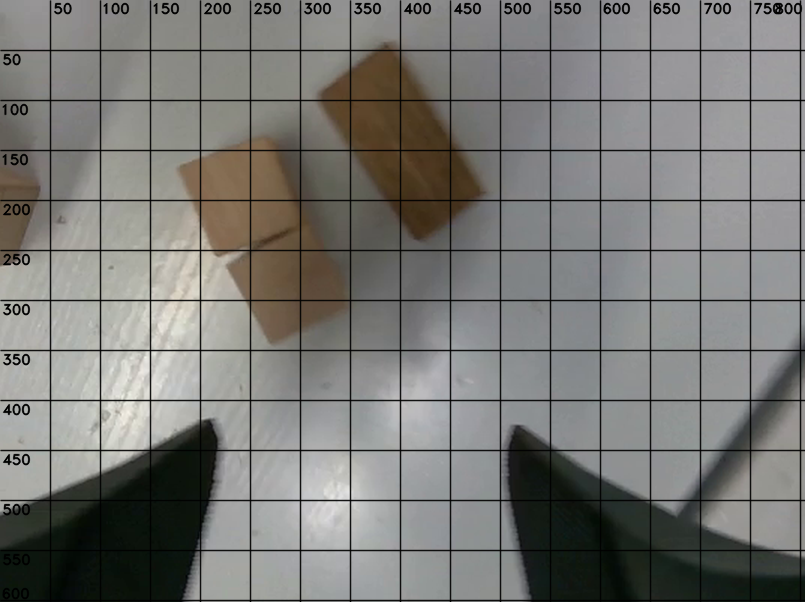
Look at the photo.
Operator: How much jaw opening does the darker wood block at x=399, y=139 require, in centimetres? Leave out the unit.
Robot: 3.0
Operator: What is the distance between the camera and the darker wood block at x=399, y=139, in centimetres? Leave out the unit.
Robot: 19.8
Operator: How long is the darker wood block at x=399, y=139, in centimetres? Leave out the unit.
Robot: 6.0
